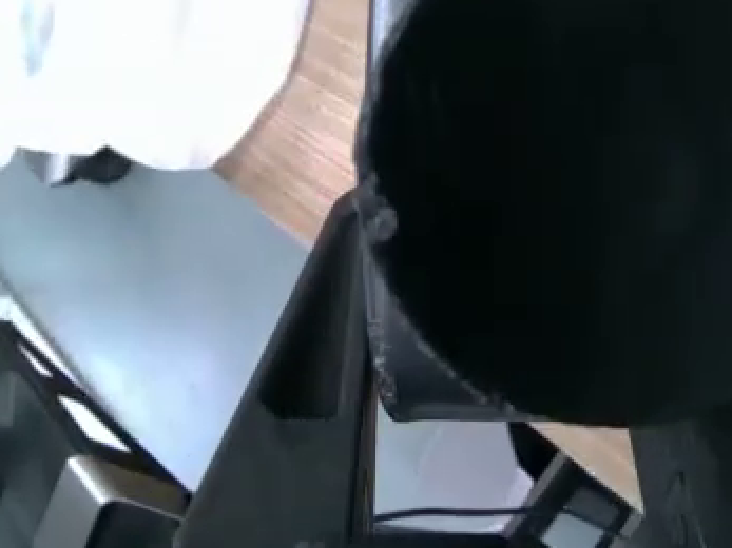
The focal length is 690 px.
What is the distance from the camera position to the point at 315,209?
0.373m

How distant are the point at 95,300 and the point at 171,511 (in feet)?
5.720

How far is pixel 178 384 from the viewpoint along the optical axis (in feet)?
5.875

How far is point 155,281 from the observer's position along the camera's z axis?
1.838 meters

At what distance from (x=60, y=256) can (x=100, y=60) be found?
206.7 cm

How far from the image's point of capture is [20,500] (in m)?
0.505

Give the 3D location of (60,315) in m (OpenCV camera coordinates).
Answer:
(-0.949, 0.125, 2.253)

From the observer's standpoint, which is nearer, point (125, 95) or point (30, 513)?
point (125, 95)

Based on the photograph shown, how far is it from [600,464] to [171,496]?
314mm

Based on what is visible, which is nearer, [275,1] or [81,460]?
[275,1]

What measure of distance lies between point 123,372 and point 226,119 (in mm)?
1752

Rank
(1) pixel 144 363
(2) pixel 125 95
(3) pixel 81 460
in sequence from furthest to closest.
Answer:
1. (1) pixel 144 363
2. (3) pixel 81 460
3. (2) pixel 125 95

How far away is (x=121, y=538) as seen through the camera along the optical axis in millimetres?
451

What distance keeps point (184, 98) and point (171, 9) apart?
0.162 feet

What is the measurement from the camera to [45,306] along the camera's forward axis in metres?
2.338

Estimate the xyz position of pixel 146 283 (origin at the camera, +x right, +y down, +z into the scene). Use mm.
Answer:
(-568, 22, 1865)

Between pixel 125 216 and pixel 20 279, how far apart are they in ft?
2.558

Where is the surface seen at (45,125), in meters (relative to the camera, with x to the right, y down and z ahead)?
(-0.159, -0.075, 0.355)

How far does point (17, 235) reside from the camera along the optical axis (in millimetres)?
2455

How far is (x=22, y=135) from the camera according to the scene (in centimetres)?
36.7

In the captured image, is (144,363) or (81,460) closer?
(81,460)

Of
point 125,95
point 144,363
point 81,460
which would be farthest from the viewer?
point 144,363

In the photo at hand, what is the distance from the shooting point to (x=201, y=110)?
0.364 m
